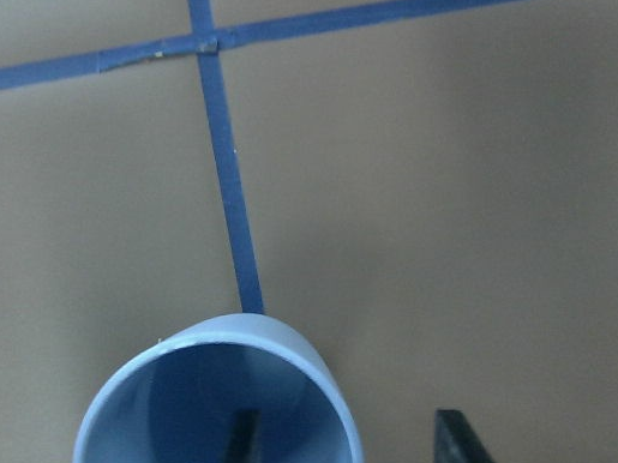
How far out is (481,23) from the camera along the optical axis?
262mm

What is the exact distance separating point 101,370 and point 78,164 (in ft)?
0.30

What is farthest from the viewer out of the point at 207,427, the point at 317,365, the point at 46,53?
the point at 46,53

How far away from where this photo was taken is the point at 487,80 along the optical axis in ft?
0.86

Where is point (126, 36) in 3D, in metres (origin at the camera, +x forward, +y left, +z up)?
(0.252, 0.082, 0.088)

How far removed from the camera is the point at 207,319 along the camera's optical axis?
25.1cm

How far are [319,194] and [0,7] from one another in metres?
0.17

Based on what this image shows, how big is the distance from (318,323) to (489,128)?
4.72 inches

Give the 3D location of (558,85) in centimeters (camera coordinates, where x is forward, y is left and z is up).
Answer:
(26.3, -11.7, 6.8)

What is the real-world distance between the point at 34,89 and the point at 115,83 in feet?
0.12

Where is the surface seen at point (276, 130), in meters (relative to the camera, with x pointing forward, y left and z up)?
(0.255, 0.015, 0.046)

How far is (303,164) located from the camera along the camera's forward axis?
0.26 m

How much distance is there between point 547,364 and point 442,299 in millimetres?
58

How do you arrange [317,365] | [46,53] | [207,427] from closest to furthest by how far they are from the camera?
[317,365]
[207,427]
[46,53]

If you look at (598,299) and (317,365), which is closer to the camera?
(317,365)

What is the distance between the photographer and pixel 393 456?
253 millimetres

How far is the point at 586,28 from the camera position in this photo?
265 millimetres

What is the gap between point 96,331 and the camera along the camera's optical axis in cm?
24.8

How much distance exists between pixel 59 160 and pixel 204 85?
0.240 ft

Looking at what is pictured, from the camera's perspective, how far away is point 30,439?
24.4 cm

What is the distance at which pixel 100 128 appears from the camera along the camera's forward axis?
25.0 centimetres

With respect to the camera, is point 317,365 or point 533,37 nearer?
point 317,365

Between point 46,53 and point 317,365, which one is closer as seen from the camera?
point 317,365
